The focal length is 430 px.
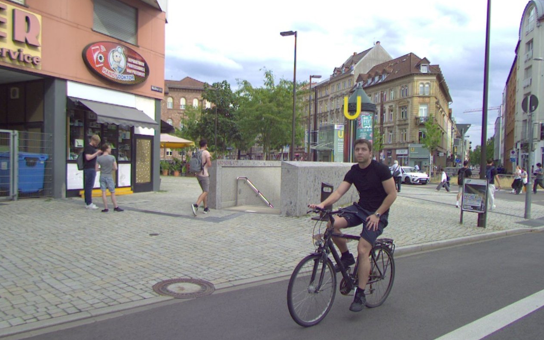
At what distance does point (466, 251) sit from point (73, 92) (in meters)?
11.5

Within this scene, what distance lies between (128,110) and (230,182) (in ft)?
15.0

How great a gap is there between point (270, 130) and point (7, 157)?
64.0 feet

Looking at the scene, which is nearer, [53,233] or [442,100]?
[53,233]

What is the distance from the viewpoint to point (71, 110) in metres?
13.2

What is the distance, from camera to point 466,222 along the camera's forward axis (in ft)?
39.0

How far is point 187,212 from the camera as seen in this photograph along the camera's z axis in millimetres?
10680

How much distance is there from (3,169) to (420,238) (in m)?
11.2

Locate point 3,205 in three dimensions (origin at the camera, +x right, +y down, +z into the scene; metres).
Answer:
(-6.54, 0.84, 9.92)

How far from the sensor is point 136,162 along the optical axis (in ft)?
51.0

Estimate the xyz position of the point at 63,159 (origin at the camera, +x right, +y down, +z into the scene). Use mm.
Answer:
(-6394, -302, 12631)

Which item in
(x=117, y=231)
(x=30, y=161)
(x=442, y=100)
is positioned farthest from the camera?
(x=442, y=100)

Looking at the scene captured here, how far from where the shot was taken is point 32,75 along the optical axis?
12.7 m

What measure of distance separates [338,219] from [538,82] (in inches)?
2144

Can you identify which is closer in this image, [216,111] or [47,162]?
[47,162]

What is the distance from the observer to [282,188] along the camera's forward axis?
36.4 ft

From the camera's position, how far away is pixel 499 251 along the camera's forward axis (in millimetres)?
8672

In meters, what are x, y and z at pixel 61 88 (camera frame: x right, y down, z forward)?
(-6.40, -2.39, 12.52)

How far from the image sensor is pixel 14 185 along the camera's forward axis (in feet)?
37.3

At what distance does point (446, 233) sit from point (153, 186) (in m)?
10.8

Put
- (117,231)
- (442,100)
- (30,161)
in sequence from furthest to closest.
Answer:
(442,100) → (30,161) → (117,231)

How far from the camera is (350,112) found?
2214 centimetres
